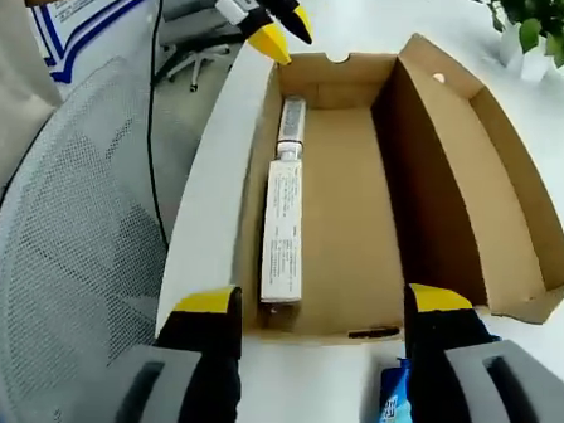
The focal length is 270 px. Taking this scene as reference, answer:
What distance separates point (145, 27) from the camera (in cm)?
146.0

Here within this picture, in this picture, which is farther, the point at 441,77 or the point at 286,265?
the point at 441,77

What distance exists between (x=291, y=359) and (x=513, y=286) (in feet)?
0.612

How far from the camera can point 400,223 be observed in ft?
0.803

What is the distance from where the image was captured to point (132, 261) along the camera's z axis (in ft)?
0.869

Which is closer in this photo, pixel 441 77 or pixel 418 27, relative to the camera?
pixel 441 77

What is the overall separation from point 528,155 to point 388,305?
0.237 metres

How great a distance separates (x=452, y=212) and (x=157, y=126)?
326 millimetres

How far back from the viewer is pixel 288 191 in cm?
20.7

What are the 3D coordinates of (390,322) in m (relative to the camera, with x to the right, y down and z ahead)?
(0.089, 0.100, 0.202)

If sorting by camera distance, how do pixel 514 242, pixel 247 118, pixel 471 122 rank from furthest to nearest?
1. pixel 247 118
2. pixel 471 122
3. pixel 514 242

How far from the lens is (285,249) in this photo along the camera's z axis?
7.28 inches

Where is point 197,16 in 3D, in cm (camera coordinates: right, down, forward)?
(-67.7, -134.2, 145.7)

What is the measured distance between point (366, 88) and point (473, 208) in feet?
0.706

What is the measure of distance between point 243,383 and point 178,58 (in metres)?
2.380

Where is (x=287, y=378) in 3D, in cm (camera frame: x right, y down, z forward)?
(-0.1, 14.3, 19.5)

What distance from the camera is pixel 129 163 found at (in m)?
0.266

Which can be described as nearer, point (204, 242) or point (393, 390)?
point (393, 390)

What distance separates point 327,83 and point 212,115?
0.582 ft

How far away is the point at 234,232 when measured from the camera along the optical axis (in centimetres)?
26.9

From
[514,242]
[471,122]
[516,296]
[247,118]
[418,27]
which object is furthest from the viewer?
[418,27]

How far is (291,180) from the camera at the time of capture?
21.3 cm

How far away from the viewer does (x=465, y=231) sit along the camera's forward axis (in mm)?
152
